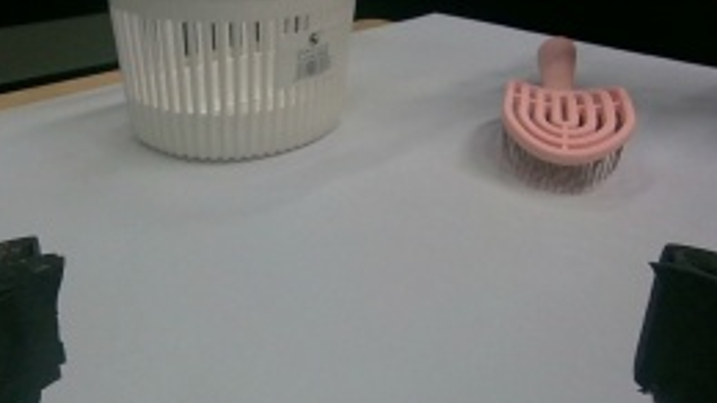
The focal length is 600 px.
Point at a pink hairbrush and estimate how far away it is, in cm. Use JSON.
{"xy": [569, 125], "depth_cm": 34.4}
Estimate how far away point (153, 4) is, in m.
0.315
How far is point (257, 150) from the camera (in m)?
0.364
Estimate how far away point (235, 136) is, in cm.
35.4
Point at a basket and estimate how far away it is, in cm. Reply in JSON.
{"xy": [233, 20], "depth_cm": 31.5}
